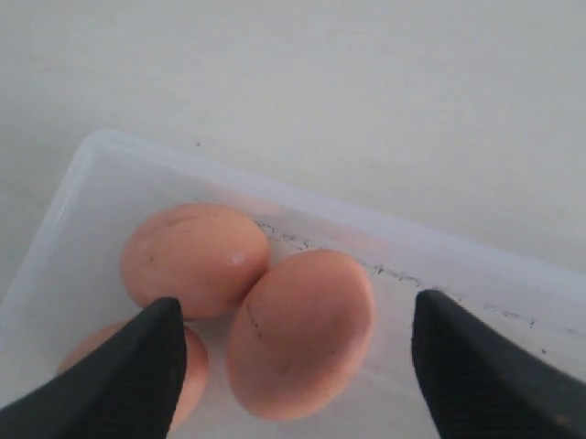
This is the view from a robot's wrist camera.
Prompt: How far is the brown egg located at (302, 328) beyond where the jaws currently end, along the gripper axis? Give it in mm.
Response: 12 mm.

